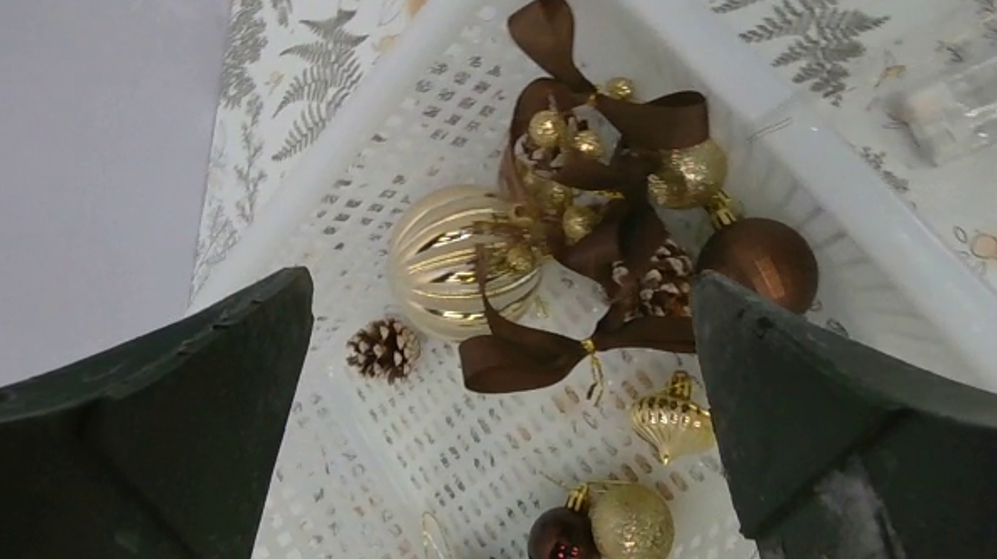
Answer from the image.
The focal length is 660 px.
1. If the image is read out row by row starting from the top, is the striped gold ball near column 454, row 261 reached after the pine cone?
no
2. To shift a zoomed-in viewing window from the brown ball near column 758, row 261 over to the pine cone, would the window move left or right?
left
3. Assuming the lens faces south, is the glitter gold ball near column 634, row 528 west or east of the pine cone?
west
4. If the striped gold ball near column 454, row 261 is struck on the side facing away from the glitter gold ball near column 634, row 528, which way does it get knocked from the camera's view, left or right?
right
5. Would the brown ball near column 758, row 261 mostly fit inside a crop of the image's left half?
no
